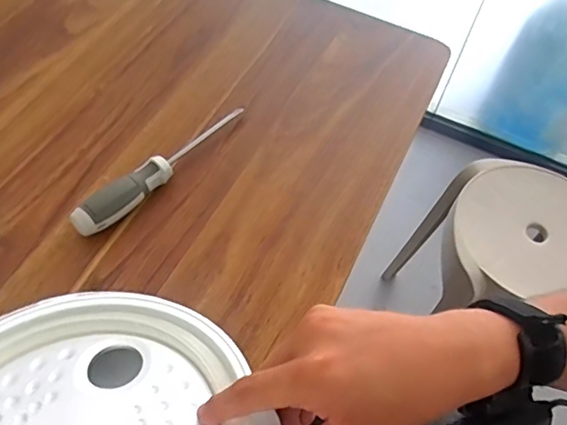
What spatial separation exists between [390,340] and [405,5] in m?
1.473

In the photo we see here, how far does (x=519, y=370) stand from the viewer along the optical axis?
0.285 metres

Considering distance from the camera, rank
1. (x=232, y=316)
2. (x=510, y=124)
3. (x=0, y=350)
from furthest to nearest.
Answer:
1. (x=510, y=124)
2. (x=232, y=316)
3. (x=0, y=350)

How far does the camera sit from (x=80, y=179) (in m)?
0.449

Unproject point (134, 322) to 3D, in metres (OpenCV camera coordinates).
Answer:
(-0.100, 0.074, 0.355)

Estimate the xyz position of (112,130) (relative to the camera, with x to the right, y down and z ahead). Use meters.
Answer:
(-0.156, -0.075, 0.485)

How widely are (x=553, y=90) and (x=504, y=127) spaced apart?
166 millimetres

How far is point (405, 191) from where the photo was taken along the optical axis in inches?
52.17

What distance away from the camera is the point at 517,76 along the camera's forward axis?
1305 millimetres

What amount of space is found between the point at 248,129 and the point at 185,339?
21.9cm

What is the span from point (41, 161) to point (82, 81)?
0.104m

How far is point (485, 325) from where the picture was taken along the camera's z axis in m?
0.290

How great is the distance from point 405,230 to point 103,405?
1068 mm

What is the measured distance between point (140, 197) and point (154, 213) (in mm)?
18

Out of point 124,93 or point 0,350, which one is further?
point 124,93

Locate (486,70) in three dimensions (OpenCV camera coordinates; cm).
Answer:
(63.0, -44.1, 164.1)

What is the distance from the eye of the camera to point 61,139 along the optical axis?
472 millimetres

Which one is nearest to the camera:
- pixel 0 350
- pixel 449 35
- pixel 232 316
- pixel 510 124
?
pixel 0 350

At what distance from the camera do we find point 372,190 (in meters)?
0.464

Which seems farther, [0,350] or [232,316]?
[232,316]

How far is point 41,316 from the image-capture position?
0.351 metres

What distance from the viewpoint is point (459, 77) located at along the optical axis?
1703 mm

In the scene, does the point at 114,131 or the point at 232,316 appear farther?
the point at 114,131
